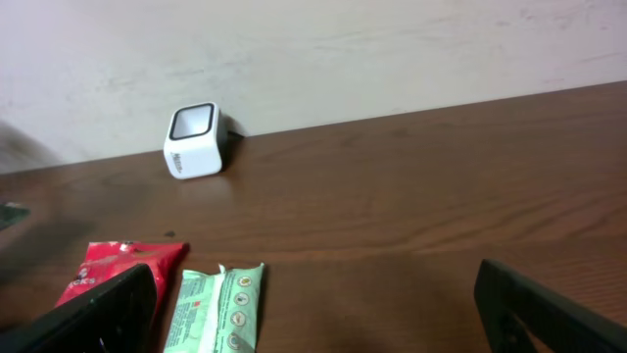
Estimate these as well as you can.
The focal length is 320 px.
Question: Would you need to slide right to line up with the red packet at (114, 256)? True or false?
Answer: false

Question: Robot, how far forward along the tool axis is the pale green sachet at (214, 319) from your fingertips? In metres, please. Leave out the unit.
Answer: 0.110

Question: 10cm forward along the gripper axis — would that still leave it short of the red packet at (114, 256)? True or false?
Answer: true

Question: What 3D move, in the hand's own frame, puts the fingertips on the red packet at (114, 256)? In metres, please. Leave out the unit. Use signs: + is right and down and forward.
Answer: (-0.213, 0.150, 0.200)

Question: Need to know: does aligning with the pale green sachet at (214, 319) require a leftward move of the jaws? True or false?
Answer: true

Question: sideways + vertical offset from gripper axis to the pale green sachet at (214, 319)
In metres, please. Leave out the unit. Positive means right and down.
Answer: (-0.078, 0.138)

